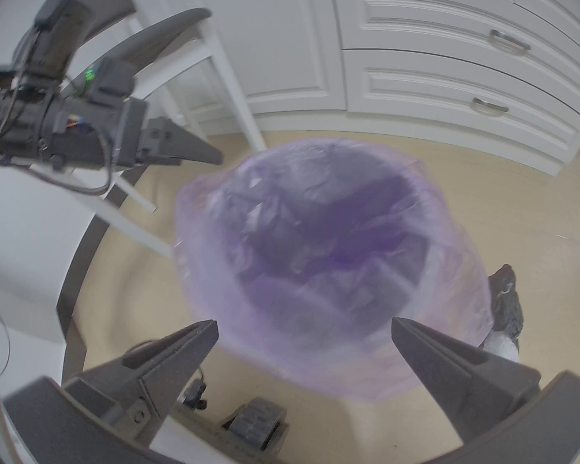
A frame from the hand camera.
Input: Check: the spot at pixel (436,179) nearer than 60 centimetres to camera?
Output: Yes
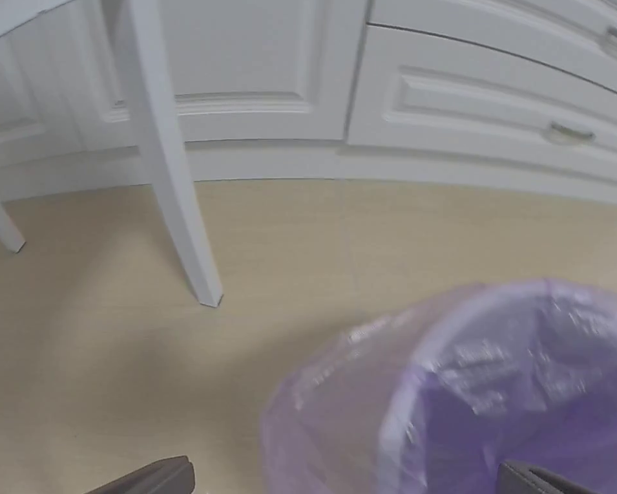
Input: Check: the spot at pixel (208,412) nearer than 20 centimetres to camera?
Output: No
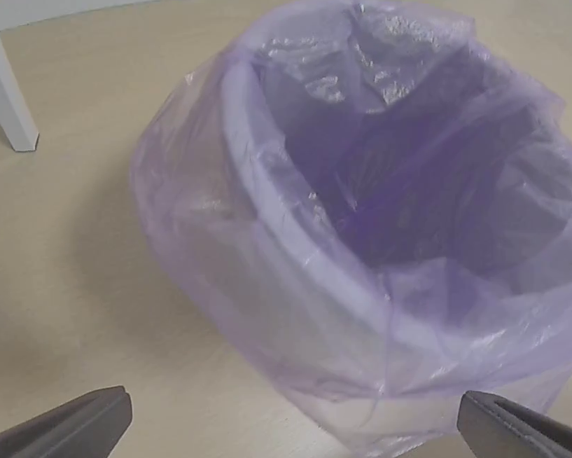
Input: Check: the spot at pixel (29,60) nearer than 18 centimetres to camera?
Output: No
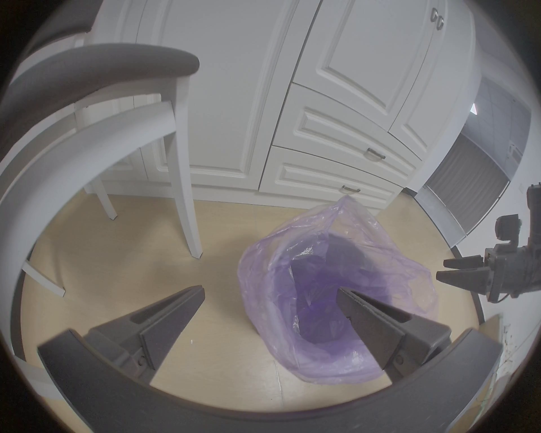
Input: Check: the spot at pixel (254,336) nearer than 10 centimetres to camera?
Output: No
